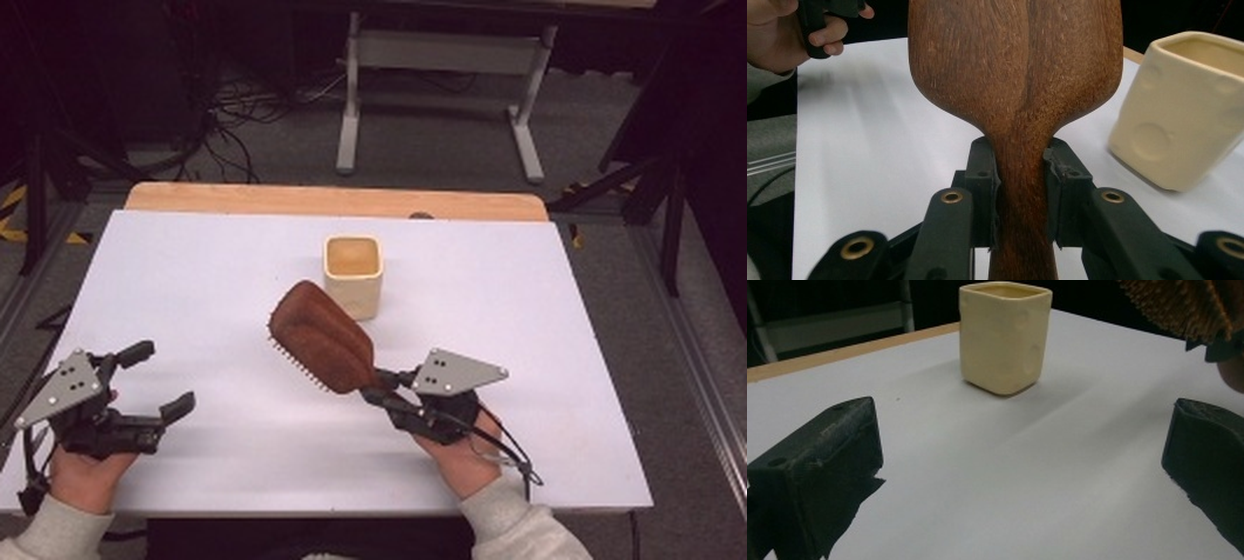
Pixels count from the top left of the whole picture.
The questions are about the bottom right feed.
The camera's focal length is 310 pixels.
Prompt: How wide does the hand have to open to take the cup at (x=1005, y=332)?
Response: ~9.7 centimeters

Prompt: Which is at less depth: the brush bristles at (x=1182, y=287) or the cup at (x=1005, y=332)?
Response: the brush bristles

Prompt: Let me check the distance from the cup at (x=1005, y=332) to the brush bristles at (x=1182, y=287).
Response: ~16.1 centimeters

